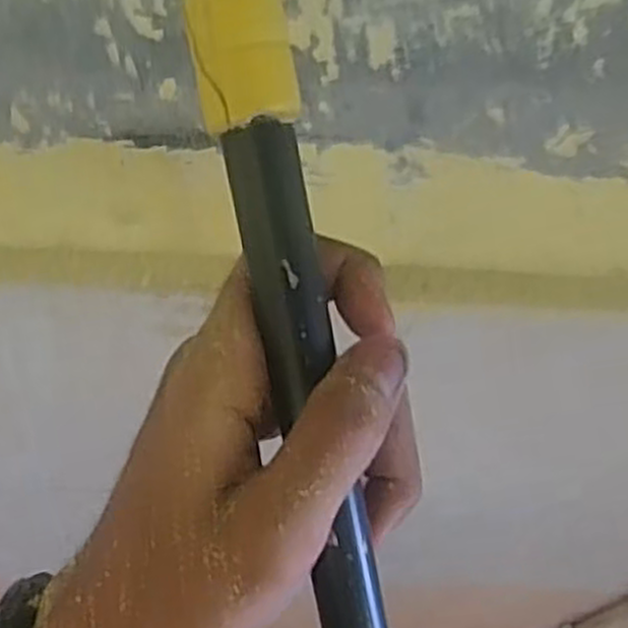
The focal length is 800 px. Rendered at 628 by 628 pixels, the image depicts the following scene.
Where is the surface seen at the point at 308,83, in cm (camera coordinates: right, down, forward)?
(-0.5, -7.7, 30.0)

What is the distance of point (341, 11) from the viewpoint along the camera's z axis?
28.0cm

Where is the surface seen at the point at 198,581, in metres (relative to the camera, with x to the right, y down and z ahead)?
(-0.031, 0.071, 0.201)

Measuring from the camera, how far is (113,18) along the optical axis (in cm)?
26.9

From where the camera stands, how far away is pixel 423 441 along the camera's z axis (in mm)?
992

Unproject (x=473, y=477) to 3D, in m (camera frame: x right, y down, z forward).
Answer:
(0.183, 0.198, 0.967)

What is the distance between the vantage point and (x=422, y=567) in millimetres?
1068

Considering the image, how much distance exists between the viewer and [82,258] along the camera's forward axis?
35.6 cm

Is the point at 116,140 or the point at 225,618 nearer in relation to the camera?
the point at 225,618

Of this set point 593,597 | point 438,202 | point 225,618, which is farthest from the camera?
point 593,597

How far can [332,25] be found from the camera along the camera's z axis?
0.928 ft

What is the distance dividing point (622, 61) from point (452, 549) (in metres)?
0.82

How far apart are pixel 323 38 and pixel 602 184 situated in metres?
0.13

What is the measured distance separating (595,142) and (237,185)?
0.17 metres

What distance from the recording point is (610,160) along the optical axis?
1.115 feet

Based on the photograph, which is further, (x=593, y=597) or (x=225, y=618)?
(x=593, y=597)

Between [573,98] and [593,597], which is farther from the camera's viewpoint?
[593,597]

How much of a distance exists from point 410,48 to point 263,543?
17.7cm

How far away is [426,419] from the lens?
38.14 inches

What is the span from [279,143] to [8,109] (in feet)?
0.45

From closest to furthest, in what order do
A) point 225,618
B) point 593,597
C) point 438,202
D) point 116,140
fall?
point 225,618 < point 116,140 < point 438,202 < point 593,597

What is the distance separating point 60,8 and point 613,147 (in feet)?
0.68

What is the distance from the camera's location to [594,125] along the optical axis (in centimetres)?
32.8
